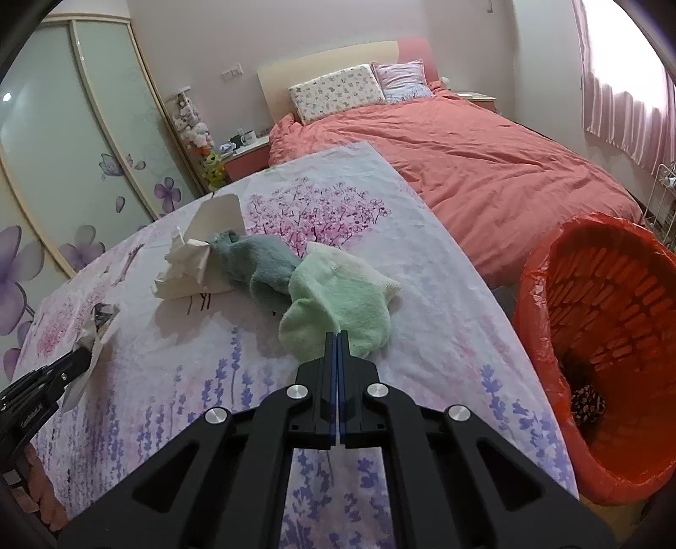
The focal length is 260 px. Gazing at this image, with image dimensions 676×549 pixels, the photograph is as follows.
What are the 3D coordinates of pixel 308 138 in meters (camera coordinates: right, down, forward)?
(-0.164, -0.787, 1.352)

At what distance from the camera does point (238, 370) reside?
15.4 centimetres

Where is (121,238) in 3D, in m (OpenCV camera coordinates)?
(-1.210, -0.206, 1.084)

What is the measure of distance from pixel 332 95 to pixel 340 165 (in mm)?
1728

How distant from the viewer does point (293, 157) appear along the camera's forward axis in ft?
3.872

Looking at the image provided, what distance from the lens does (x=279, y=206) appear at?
0.292 m

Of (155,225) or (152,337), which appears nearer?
(152,337)

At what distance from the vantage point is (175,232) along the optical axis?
0.620 ft

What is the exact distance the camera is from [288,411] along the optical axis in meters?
0.068

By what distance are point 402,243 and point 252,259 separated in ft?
0.365

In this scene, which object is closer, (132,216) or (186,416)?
(186,416)

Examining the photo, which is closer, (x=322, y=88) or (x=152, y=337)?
(x=152, y=337)

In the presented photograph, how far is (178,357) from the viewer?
17.3 centimetres

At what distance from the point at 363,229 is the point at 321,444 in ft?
0.597

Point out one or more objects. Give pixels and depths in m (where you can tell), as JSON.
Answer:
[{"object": "light green sock", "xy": [338, 296], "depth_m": 0.126}, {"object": "floral sheet", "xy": [169, 359], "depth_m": 0.173}, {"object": "dark green sock", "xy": [258, 266], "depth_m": 0.155}, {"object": "white paper bag", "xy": [199, 262], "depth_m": 0.187}, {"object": "red bin", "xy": [613, 338]}]

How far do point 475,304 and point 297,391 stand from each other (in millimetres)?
119

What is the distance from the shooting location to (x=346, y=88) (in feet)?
5.191

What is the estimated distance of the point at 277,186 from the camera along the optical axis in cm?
33.6
